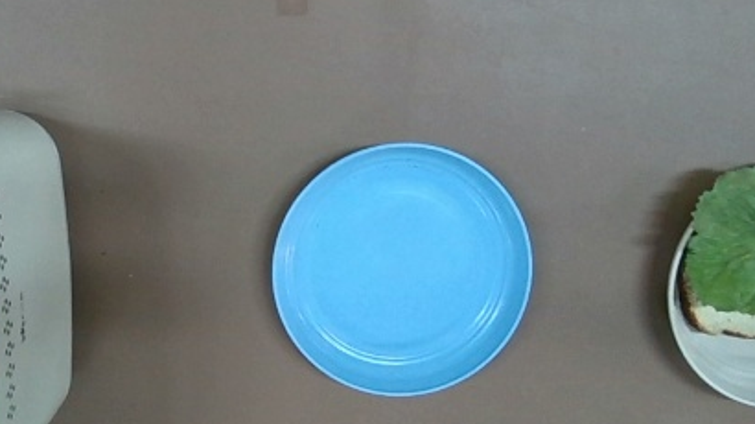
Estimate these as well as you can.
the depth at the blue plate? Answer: Roughly 556 millimetres
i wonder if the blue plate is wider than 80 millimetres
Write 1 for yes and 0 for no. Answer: 1
